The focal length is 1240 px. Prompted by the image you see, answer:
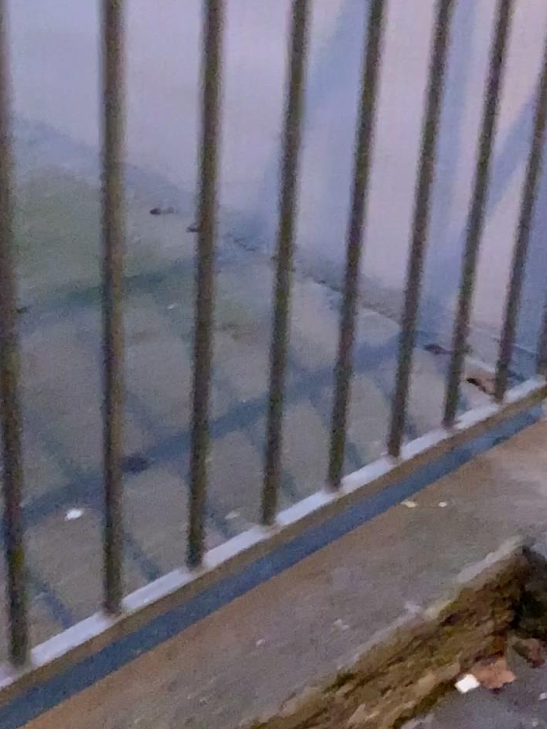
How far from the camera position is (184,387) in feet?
5.36

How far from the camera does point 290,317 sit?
76.5 inches

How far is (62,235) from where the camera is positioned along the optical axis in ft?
7.80

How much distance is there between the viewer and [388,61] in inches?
75.9

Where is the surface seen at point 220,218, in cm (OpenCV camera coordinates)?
(-8, -23, 190)

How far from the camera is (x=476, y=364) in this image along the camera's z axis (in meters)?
1.99

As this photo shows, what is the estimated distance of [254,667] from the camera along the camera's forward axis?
1.48 m

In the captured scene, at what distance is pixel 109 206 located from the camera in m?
1.08

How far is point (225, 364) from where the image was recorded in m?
1.78

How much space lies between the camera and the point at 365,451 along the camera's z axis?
192 centimetres

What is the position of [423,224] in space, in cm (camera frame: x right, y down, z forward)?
(24, -22, 195)

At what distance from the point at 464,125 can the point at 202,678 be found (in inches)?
36.4

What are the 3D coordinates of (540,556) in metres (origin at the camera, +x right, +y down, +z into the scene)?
(0.37, 0.26, 1.71)
